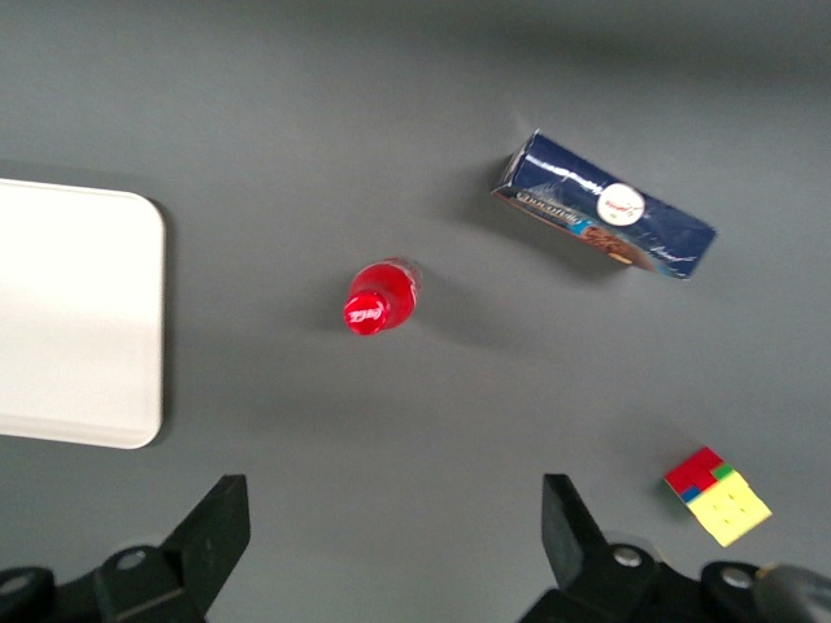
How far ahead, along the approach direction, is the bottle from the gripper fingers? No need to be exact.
21cm
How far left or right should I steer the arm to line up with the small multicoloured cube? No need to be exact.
right 28cm
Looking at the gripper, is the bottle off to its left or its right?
left
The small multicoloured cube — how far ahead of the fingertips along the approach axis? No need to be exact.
30cm
